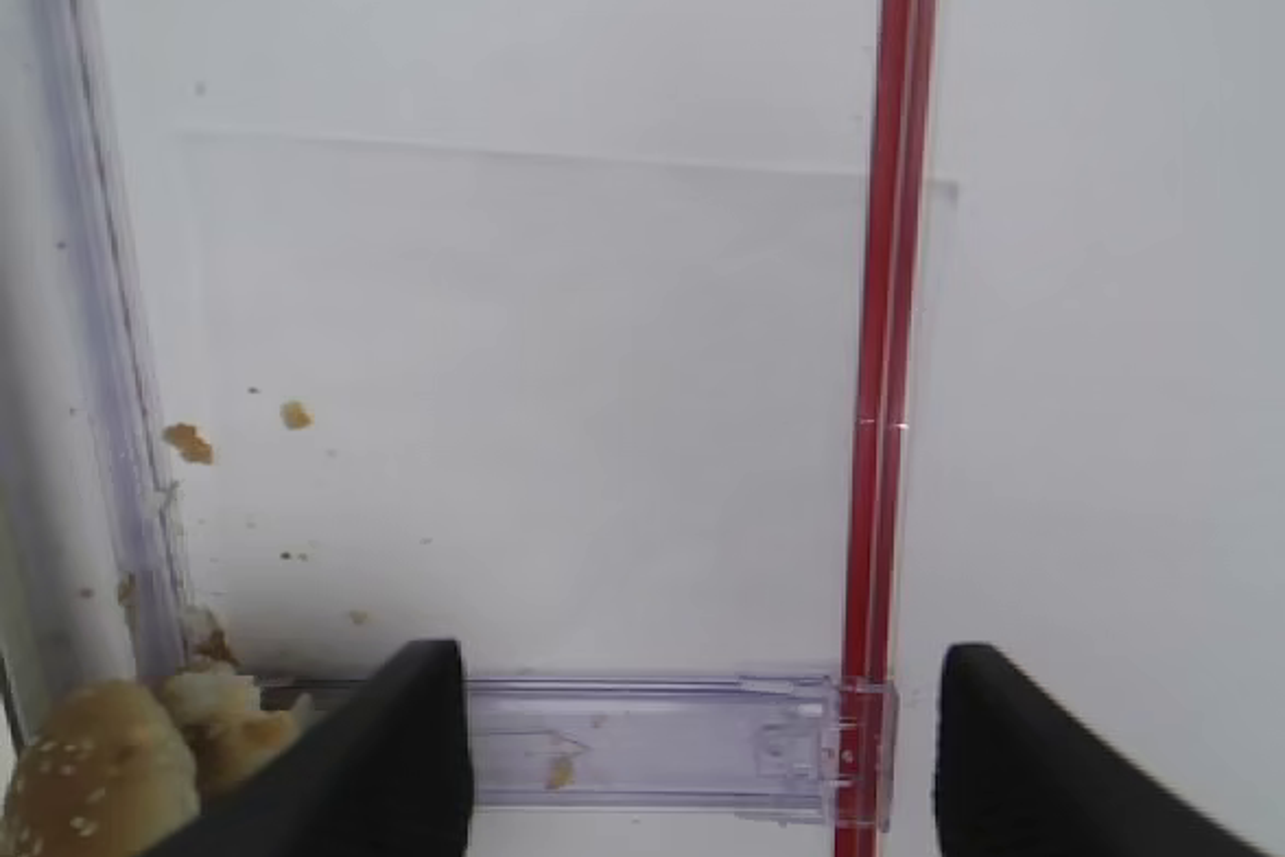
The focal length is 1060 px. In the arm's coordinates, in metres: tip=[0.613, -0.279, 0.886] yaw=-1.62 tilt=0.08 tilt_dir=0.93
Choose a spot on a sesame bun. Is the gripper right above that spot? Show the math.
Sesame bun: at (103, 781)
Spot straight below the gripper: (735, 408)
Gap right in the picture: about -0.097 m
Gap up in the picture: about -0.040 m
Picture right, in the arm's axes = (cos(yaw), sin(yaw)) = (cos(-1.62), sin(-1.62)) = (-0.049, -0.999)
Picture up, in the arm's axes = (-sin(yaw), cos(yaw)) = (0.999, -0.049)
Move = gap right * picture right + gap up * picture up = -0.097 * (-0.049, -0.999) + (-0.040) * (0.999, -0.049) = (-0.035, 0.099) m
New position = tip + move = (0.613, -0.279) + (-0.035, 0.099) = (0.578, -0.180) m
Distance to move = sqrt((-0.035)^2 + 0.099^2) = 0.105 m
Lined up (within 0.02 m)? 0.105 >= 0.02, so no
